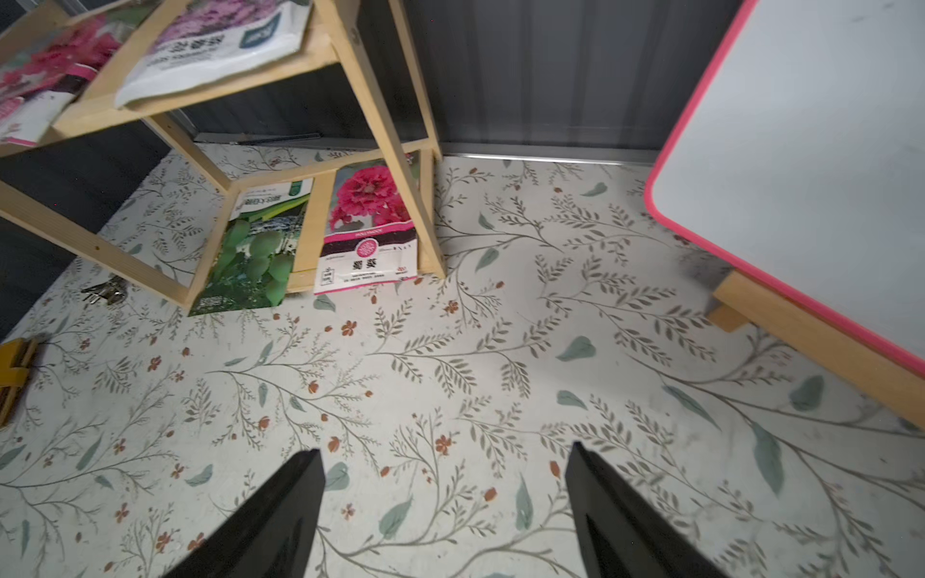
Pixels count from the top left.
### Lining up with the pink-edged whiteboard near x=788, y=177 — what's the left/right and up/down move for the gripper? Round it. Don't use digits.
right: twenty centimetres; up: five centimetres

### By how much should the gripper move forward to bring its tips level with the pink-edged whiteboard near x=788, y=177? Round it. Don't use digits.
fourteen centimetres

